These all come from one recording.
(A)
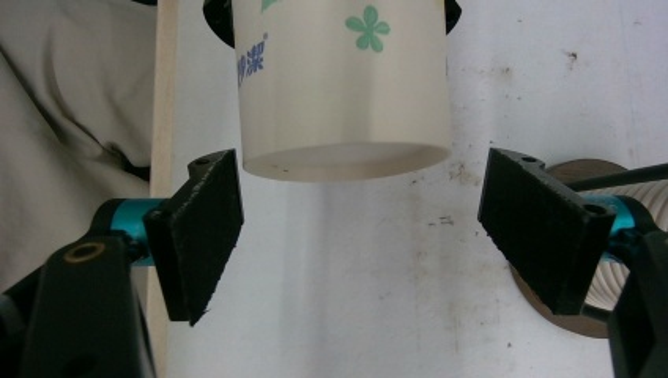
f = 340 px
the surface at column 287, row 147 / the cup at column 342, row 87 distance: 0.7 inches.
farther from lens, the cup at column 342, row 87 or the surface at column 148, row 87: The surface at column 148, row 87.
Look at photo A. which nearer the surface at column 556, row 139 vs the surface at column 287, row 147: The surface at column 287, row 147.
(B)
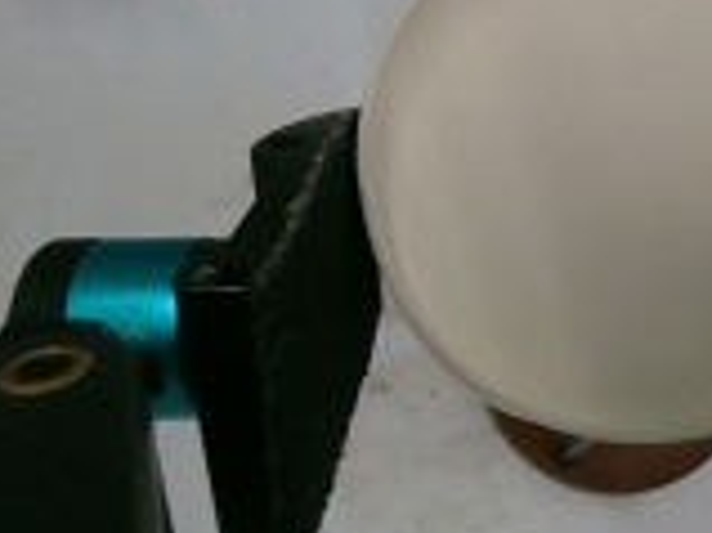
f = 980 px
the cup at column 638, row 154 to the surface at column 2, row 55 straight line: 14.9 inches.
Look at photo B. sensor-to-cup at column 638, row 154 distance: 3.8 inches.
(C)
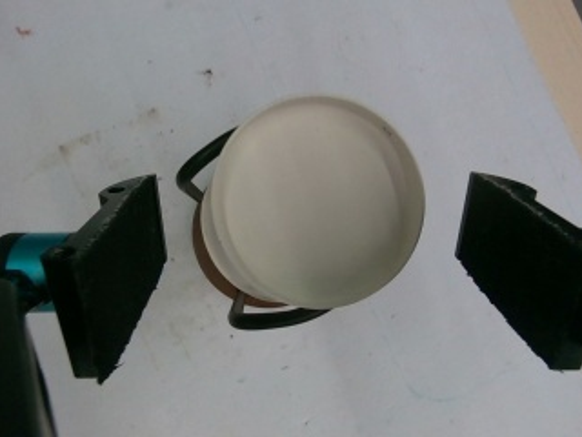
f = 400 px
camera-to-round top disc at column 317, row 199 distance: 4.5 inches.
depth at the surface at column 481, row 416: 11.7 inches.
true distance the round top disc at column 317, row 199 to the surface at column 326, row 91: 8.2 inches.
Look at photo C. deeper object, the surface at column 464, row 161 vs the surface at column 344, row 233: The surface at column 464, row 161.
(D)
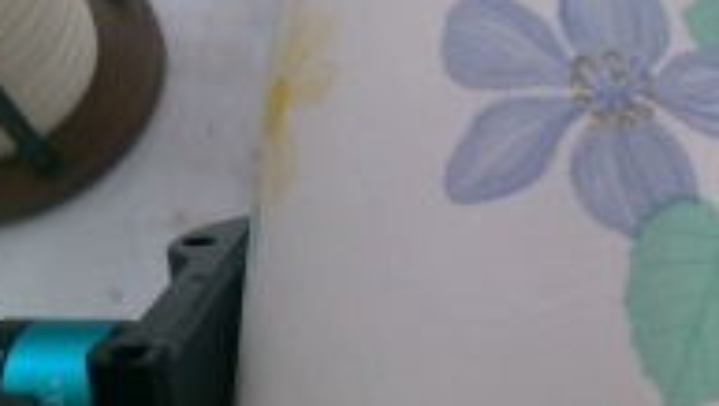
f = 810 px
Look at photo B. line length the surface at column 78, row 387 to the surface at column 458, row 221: 1.6 inches.
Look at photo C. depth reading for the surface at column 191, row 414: 10.9 inches.
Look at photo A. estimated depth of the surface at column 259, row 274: 7.7 inches.
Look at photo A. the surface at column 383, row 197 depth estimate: 8.2 inches.
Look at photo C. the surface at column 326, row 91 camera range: 11.9 inches.
